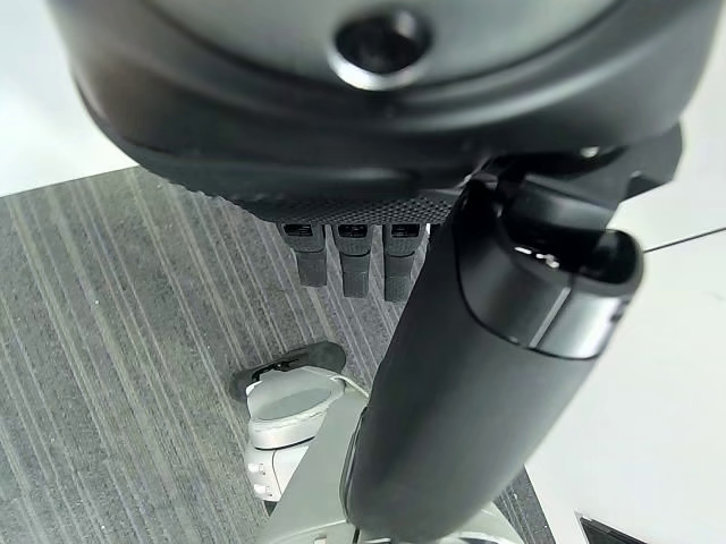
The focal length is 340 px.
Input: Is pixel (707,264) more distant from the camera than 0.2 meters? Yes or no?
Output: Yes.
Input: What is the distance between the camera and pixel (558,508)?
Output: 0.622 meters.
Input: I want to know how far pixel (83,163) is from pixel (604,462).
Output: 0.861 meters.
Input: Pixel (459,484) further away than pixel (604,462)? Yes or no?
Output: No.
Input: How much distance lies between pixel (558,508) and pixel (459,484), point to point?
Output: 0.720 meters.
